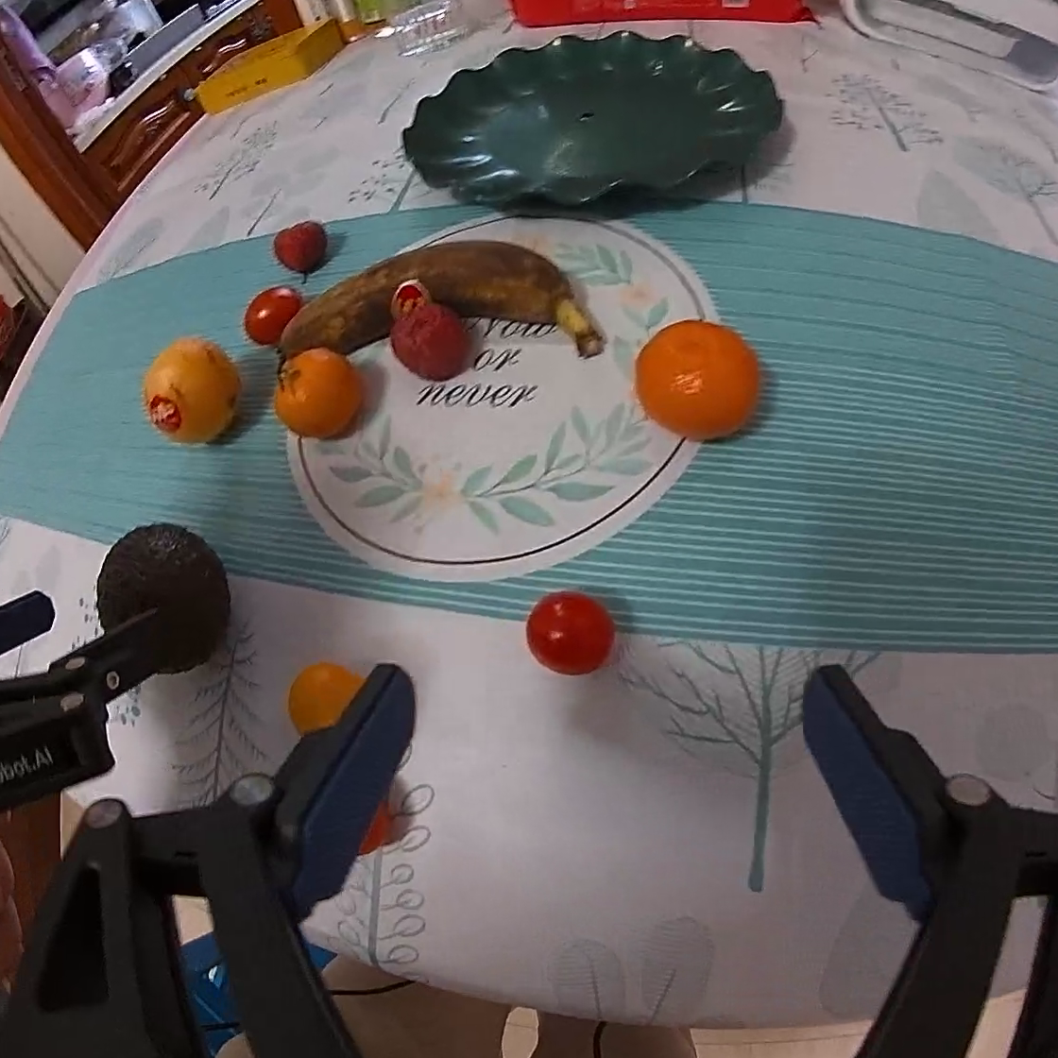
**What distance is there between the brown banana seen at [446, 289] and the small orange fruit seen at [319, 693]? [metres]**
0.175 m

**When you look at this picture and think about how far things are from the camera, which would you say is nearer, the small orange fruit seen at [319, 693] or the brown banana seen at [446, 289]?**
the small orange fruit

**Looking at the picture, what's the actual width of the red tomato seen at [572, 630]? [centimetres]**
2.9 cm

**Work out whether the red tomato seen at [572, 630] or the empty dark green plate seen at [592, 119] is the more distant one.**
the empty dark green plate

